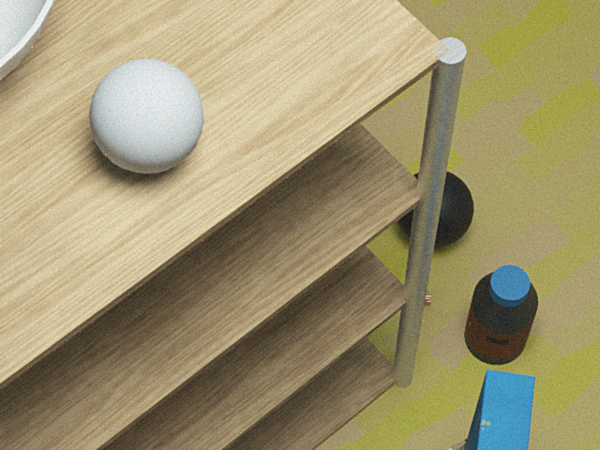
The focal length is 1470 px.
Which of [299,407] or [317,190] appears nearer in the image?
[317,190]

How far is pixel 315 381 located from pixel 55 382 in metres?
0.37

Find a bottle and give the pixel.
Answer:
(501, 316)

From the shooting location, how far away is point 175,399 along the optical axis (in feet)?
3.36

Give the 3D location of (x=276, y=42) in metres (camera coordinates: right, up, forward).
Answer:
(-0.013, 0.097, 0.783)

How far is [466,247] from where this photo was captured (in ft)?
4.13

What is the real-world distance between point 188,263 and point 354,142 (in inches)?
5.26

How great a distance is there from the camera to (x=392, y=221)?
91.1 cm

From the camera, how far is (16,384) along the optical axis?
0.86 meters

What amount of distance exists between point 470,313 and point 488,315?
3.4 cm

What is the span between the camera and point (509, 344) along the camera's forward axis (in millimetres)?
1169

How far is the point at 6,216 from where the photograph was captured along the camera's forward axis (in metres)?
0.74

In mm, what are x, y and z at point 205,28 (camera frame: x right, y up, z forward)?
(-51, 105, 788)

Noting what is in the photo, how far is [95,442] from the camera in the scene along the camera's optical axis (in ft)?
2.77

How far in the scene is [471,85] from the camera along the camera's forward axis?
1.33m

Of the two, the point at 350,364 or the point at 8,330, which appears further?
the point at 350,364

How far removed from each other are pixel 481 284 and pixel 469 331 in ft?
0.18
